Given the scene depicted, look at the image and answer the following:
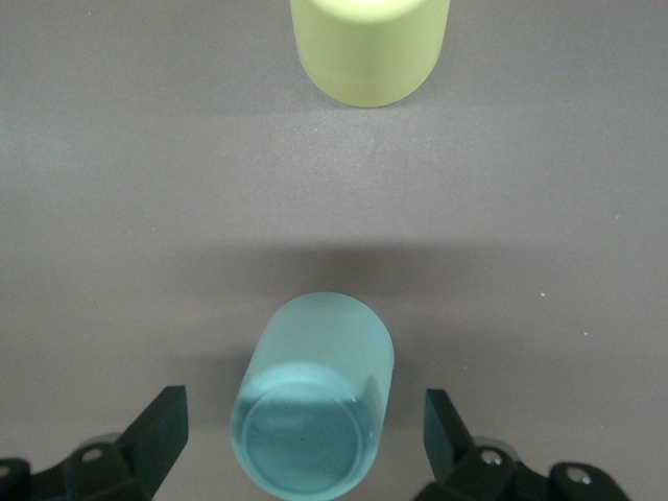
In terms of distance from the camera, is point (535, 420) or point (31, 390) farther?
point (31, 390)

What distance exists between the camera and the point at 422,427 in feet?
0.758

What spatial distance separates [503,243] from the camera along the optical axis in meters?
0.215

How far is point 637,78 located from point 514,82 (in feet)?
0.197

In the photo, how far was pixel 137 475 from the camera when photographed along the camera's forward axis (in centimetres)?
11.2

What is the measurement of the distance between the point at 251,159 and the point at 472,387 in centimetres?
17.7

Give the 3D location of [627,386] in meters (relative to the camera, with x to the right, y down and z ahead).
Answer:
(0.160, 0.074, 0.219)

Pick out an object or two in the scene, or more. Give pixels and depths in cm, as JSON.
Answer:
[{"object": "translucent grey-green cup", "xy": [313, 404], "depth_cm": 14.2}]

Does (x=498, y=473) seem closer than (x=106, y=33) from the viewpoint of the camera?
Yes

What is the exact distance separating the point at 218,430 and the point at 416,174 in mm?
188

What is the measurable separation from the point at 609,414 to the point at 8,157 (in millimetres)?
369

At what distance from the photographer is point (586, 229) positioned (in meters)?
0.211

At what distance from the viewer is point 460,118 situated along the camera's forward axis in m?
0.209

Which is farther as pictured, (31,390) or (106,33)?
(31,390)

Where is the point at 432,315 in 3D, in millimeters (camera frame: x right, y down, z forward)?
(53, 35, 223)

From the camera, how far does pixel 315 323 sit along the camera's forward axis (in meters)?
0.188

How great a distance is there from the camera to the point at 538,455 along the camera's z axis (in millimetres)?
228

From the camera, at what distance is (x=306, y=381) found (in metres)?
0.142
